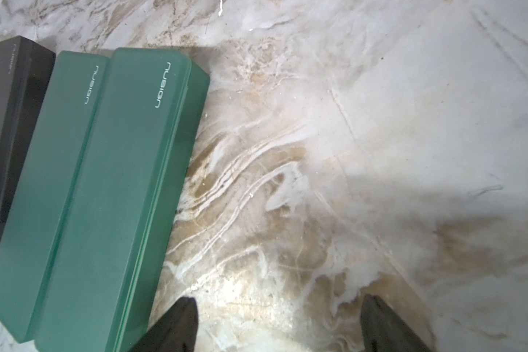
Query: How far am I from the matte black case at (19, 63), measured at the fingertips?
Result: That's about 12.1 in.
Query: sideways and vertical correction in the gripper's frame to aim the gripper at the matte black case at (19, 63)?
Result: You'd move 9.5 in to the left and 2.7 in up.
